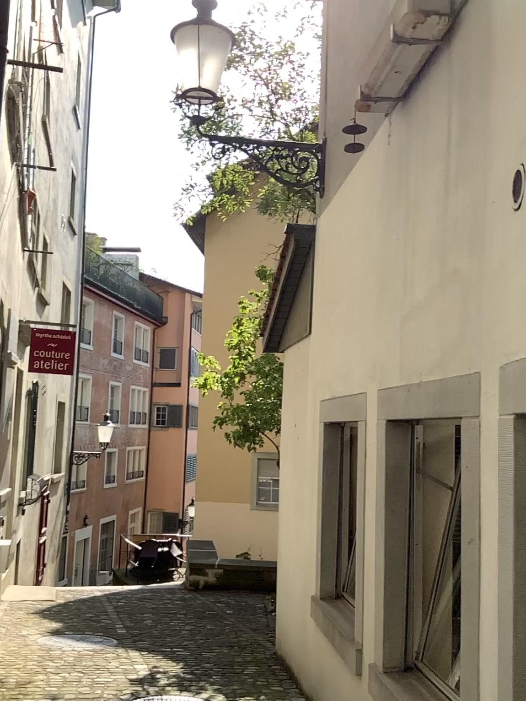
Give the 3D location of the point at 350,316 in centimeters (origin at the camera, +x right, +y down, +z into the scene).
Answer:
(51, -20, 434)

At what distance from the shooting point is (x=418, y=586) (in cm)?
354

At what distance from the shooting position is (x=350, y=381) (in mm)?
4197

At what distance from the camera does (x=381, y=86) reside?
10.9 feet

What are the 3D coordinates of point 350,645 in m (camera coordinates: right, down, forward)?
(0.48, 1.62, 3.98)

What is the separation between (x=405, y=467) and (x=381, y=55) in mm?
1916

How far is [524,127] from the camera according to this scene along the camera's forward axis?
2.05 m

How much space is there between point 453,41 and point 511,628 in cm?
216

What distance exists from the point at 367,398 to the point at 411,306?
0.74 metres

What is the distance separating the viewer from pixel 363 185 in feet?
13.8

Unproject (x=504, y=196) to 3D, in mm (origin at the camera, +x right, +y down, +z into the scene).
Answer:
(728, -465, 2227)

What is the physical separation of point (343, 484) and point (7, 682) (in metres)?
2.63

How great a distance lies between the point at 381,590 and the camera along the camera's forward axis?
11.7ft

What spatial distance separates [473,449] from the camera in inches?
97.0

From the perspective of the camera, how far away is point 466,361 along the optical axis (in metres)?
2.56

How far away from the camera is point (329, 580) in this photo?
195 inches
